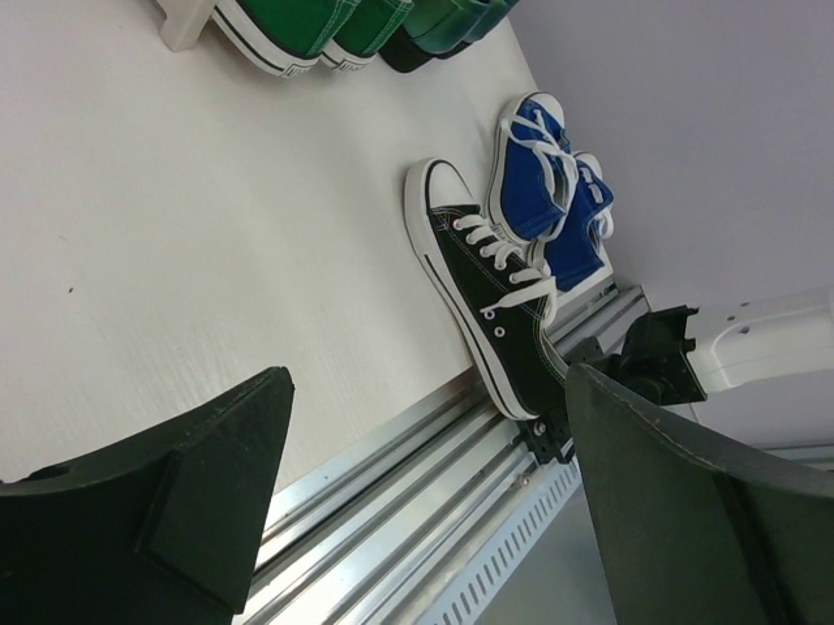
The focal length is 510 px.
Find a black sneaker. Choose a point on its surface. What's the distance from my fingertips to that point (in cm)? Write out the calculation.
Where the fingertips would meet: pixel (426, 378), depth ~ 14.9 cm
Black sneaker: pixel (499, 298), depth ~ 43.3 cm
Forward = object depth - fingertip depth = 43.3 - 14.9 = 28.4 cm
Right of the fingertips ~ 6.4 cm
Down from the fingertips ~ -3.1 cm
Total distance = sqrt(forward**2 + right**2 + down**2) = sqrt(28.4**2 + 6.4**2 + (-3.1)**2) = 29.3 cm
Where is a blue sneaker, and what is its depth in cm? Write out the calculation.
Pixel: (534, 172)
Opposite edges: (495, 163), (577, 175)
Apparent size = sqrt((577 - 495)**2 + (175 - 163)**2) = 83 px
True size ~ 9.1 cm
Distance = focal length * true size / apparent size = 510 * 9.1 / 83 = 55.9 cm
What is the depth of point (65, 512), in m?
0.058
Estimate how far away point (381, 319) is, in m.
0.409
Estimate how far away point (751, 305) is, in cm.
42.3
